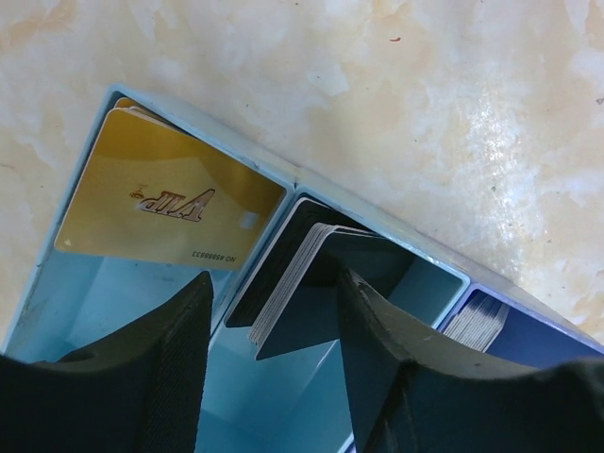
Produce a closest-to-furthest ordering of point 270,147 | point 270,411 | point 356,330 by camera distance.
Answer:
point 356,330, point 270,147, point 270,411

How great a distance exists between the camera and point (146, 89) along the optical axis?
203 millimetres

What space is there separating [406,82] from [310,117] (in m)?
0.050

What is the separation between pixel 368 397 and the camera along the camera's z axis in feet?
0.324

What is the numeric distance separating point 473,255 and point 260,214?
0.126m

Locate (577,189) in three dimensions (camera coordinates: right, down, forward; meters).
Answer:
(0.144, -0.020, 0.222)

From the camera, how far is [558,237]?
0.751ft

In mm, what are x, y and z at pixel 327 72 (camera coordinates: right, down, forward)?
(13, -76, 203)

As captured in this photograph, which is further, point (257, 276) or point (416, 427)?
point (257, 276)

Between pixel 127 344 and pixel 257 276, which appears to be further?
pixel 257 276

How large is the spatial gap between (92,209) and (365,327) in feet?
0.299

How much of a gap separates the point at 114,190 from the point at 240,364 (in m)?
0.151

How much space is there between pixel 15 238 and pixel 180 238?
0.440 feet

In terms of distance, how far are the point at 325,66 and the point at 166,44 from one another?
0.079 m

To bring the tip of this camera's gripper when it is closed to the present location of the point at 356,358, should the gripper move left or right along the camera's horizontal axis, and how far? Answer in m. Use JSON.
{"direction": "right", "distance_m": 0.024}

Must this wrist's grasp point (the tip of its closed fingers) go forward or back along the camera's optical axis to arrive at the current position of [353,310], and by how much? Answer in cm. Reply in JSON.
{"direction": "back", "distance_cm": 3.4}

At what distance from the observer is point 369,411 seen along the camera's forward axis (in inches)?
3.84

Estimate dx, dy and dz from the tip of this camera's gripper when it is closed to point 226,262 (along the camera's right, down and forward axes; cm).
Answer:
(-2.5, -0.3, 3.2)

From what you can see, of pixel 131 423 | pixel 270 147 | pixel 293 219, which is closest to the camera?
pixel 131 423

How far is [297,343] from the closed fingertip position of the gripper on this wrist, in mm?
31

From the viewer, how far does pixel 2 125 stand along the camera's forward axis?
8.09 inches

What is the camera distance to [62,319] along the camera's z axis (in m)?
0.225

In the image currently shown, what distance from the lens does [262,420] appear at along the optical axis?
0.254 m

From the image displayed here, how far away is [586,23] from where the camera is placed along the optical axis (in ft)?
0.657

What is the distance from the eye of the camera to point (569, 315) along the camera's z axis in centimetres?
24.2

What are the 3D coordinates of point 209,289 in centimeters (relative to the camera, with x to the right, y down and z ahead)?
(-3.1, 2.1, 13.5)

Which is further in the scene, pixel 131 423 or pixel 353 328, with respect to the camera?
pixel 353 328
